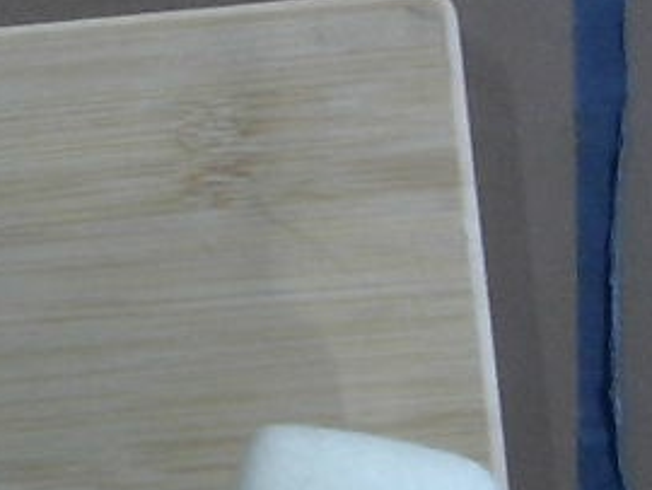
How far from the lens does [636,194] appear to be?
0.682ft

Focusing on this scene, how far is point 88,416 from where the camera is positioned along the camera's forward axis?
7.48 inches

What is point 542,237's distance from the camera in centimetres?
20.7

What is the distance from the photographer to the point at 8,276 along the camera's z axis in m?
0.189

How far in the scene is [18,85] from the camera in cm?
18.9

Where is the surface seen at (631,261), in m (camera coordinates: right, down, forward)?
(0.055, 0.003, 0.208)

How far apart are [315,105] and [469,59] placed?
0.034 metres

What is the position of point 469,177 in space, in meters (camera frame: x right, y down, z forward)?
(0.024, -0.012, 0.193)

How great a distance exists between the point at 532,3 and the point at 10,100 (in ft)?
0.315

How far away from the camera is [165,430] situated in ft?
0.626

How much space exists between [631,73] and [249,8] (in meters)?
0.072

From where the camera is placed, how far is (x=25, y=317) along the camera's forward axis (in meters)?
0.189

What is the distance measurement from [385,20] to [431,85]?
14 millimetres

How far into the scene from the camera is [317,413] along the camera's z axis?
0.630ft

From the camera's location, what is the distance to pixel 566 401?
8.16 inches

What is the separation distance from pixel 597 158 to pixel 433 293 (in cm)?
4.2

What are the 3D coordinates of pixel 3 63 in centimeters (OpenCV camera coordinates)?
(-5.5, -3.1, 18.8)

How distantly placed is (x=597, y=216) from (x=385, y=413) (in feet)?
0.177
